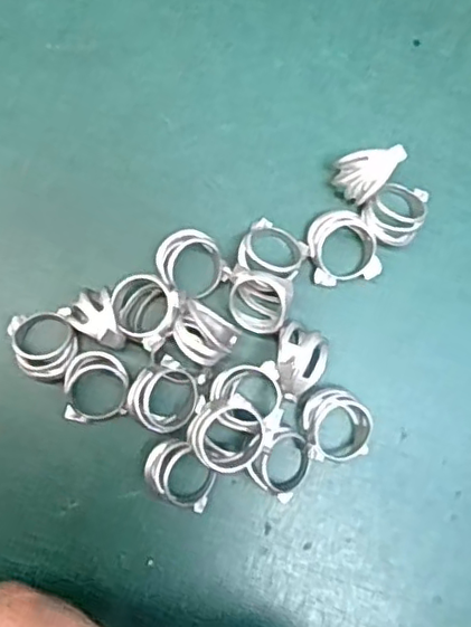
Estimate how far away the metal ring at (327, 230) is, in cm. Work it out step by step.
Opposite edges: (334, 210), (349, 281)
Physical size ≈ 2.6 cm
Apparent size = √((349 − 334)² + (281 − 210)²) = 73 px
Focal length ≈ 680 px
Depth = focal length × physical size ÷ apparent size = 680 × 2.6 ÷ 73 = 24.2 cm
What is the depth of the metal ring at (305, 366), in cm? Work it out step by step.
Opposite edges: (298, 323), (291, 401)
Physical size ≈ 2.6 cm
Apparent size = √((298 − 291)² + (401 − 323)²) = 78 px
Depth = focal length × physical size ÷ apparent size = 680 × 2.6 ÷ 78 = 22.7 cm
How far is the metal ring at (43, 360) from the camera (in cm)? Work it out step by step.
Opposite edges: (10, 346), (78, 346)
Physical size ≈ 2.4 cm
Apparent size = 78 − 10 = 68 px
Depth = focal length × physical size ÷ apparent size = 680 × 2.4 ÷ 68 = 24.0 cm
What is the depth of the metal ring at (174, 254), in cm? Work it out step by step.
Opposite edges: (165, 237), (216, 288)
Physical size ≈ 2.6 cm
Apparent size = √((216 − 165)² + (288 − 237)²) = 72 px
Depth = focal length × physical size ÷ apparent size = 680 × 2.6 ÷ 72 = 24.6 cm
